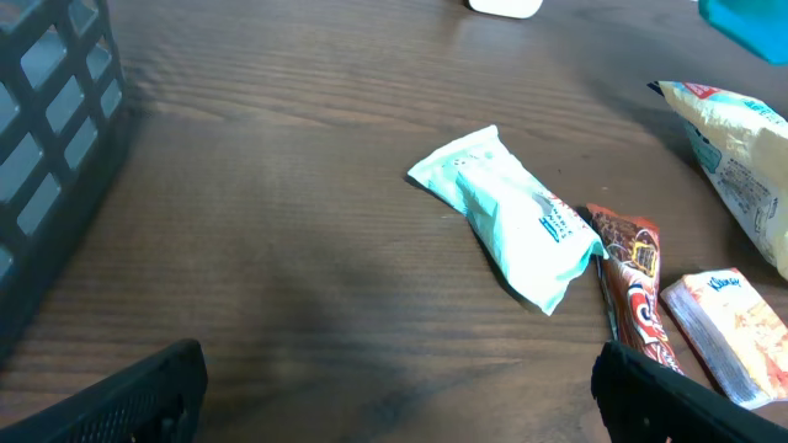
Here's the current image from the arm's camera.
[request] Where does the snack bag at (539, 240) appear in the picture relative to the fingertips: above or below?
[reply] above
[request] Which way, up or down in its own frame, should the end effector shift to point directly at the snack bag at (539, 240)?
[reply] down
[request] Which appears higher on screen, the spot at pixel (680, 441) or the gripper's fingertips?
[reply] the gripper's fingertips
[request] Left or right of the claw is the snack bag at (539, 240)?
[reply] right
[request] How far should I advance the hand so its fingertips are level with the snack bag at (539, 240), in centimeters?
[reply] 13.0 centimeters
